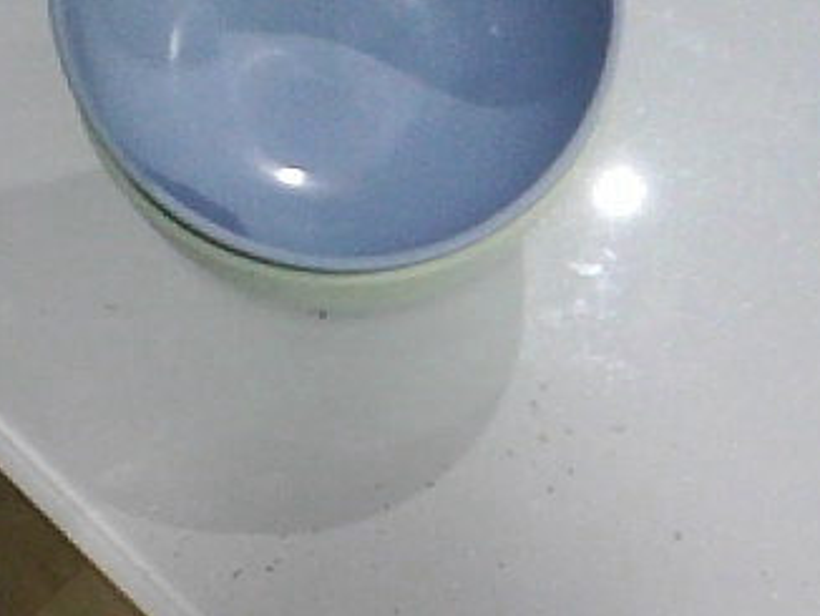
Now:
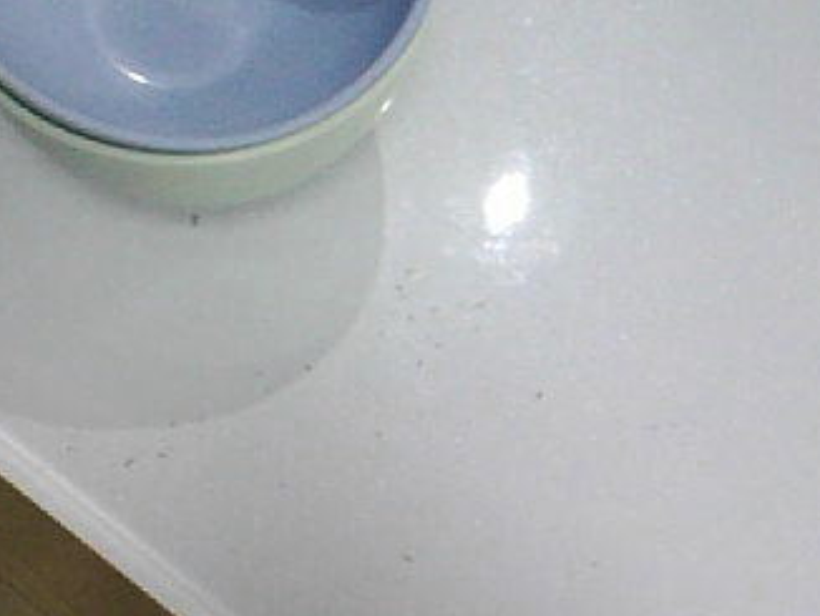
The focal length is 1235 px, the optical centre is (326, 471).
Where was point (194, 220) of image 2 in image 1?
[322, 315]
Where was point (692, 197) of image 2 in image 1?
out of view
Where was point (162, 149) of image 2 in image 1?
[300, 266]
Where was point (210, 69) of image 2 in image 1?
[351, 156]
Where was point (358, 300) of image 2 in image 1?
[489, 415]
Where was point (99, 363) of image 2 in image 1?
[213, 464]
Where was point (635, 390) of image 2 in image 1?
[783, 538]
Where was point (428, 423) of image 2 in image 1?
[556, 557]
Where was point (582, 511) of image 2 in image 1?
out of view
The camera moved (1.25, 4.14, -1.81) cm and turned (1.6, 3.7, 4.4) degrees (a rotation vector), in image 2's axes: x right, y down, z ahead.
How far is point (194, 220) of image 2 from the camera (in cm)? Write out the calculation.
Match in image 1: (322, 315)
Lens distortion: small
With the camera's turn undone = (322, 315) rotated by (-1.6, -3.7, -4.4) degrees = (232, 353)
Parallax in y = 353 - 220 = 133 px
Pixels from centre = 353 - 471 = -118 px
Depth = (focal length × move down - pixels from centre × move ahead) / parallax = (1235 × 4.14 - (-118) × (-1.81)) / 133 = (5112.9 - 213.58) / 133 = 4899.32 / 133 = 36.8 cm
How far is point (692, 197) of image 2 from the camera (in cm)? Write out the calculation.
Match in image 1: out of view, so can't triangulate
Estimated depth ≈ 37.4 cm
